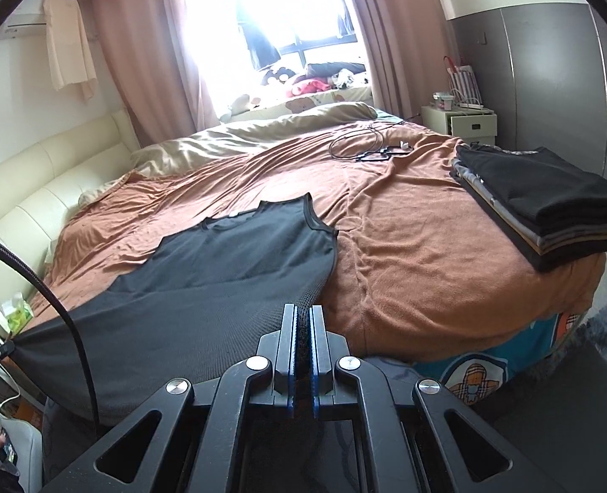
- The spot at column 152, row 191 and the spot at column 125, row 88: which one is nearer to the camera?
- From the camera's viewpoint, the closer of the spot at column 152, row 191 and the spot at column 125, row 88 is the spot at column 152, row 191.
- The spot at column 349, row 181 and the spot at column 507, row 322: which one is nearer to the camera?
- From the camera's viewpoint, the closer of the spot at column 349, row 181 and the spot at column 507, row 322 is the spot at column 507, row 322.
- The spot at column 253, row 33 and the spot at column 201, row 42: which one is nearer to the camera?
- From the camera's viewpoint, the closer of the spot at column 253, row 33 and the spot at column 201, row 42 is the spot at column 201, row 42.
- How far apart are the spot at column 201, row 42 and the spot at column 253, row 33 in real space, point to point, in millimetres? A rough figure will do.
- Between the spot at column 201, row 42 and the spot at column 253, row 33, the distance is 463 millimetres.
